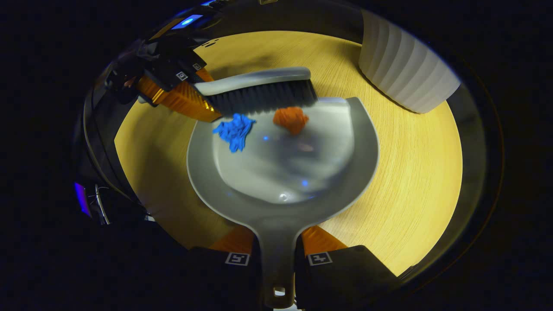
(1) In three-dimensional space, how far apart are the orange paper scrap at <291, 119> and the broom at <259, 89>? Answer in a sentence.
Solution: The actual distance between the orange paper scrap at <291, 119> and the broom at <259, 89> is close to 5 cm.
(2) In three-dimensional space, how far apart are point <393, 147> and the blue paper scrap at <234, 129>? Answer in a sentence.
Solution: The actual distance between point <393, 147> and the blue paper scrap at <234, 129> is close to 20 cm.
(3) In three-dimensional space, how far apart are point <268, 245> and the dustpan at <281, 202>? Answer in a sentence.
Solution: The actual distance between point <268, 245> and the dustpan at <281, 202> is close to 6 cm.
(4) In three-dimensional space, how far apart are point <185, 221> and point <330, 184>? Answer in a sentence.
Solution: The actual distance between point <185, 221> and point <330, 184> is close to 20 cm.
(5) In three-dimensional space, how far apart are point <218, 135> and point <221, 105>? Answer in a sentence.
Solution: The actual distance between point <218, 135> and point <221, 105> is close to 4 cm.
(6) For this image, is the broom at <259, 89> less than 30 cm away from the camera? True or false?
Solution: True.
